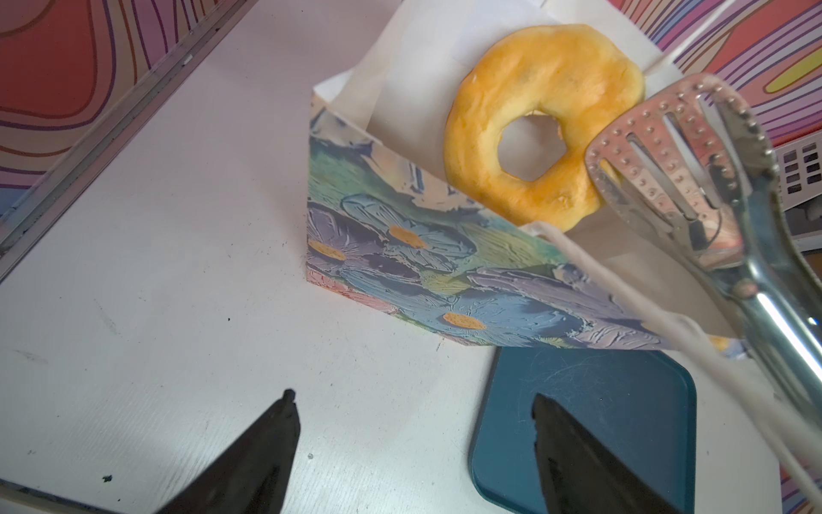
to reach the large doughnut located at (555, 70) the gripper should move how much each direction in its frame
Right by 2.7 inches, then up by 3.9 inches, then forward by 3.8 inches
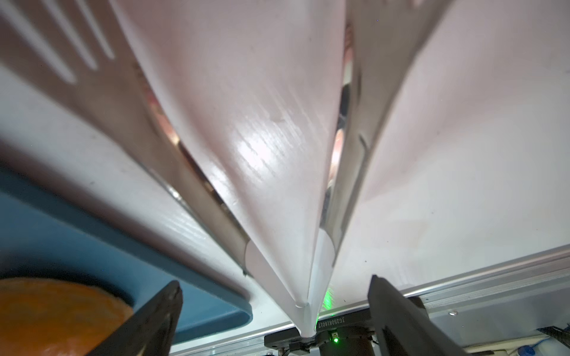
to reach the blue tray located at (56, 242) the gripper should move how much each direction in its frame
Left by 5.1 inches, then up by 0.1 inches, then forward by 1.0 inches
